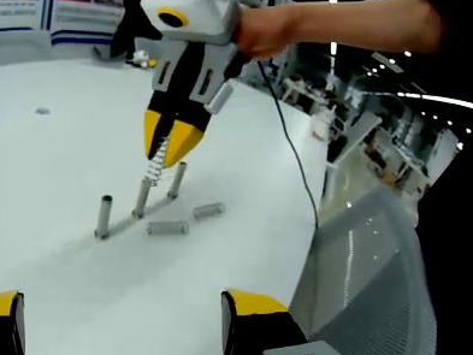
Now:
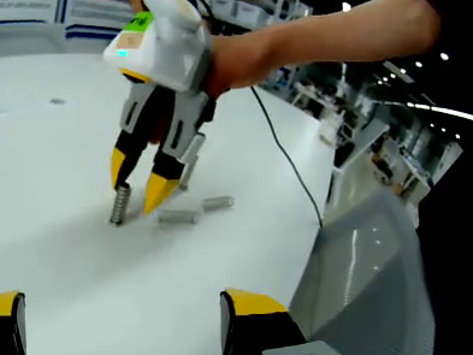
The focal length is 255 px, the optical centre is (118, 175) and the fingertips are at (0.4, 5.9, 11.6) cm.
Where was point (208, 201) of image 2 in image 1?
[199, 209]
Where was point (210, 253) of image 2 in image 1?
[203, 262]
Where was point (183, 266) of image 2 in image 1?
[175, 278]
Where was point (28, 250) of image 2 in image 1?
[21, 270]
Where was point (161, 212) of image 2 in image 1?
[150, 224]
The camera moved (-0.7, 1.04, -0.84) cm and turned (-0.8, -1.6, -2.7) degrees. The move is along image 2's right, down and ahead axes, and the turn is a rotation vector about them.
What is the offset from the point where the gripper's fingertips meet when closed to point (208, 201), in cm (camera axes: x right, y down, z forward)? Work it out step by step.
Same point in image 1: (199, 209)
Lens distortion: small
Without the rotation = (199, 209) rotated by (0.8, 1.6, 2.7) degrees = (205, 210)
Disparity in y = 210 - 201 = 9 px, too small to triangulate
Depth ≈ 34.9 cm
Right of the camera ≈ 13.0 cm
Down from the camera ≈ 3.8 cm
From the fingertips = (right, down, depth) - fingertips = (13.0, 3.8, 34.9) - (0.4, 5.9, 11.6) = (12.6, -2.1, 23.3) cm
Would closing now pinch that exact spot? no
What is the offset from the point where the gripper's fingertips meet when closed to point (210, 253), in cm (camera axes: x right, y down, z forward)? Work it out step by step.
Same point in image 1: (203, 262)
Lens distortion: too large to triangulate
Depth ≈ 28.4 cm
Right of the camera ≈ 11.1 cm
Down from the camera ≈ 9.5 cm
From the fingertips = (right, down, depth) - fingertips = (11.1, 9.5, 28.4) - (0.4, 5.9, 11.6) = (10.7, 3.6, 16.8) cm
Would closing now pinch that exact spot? no
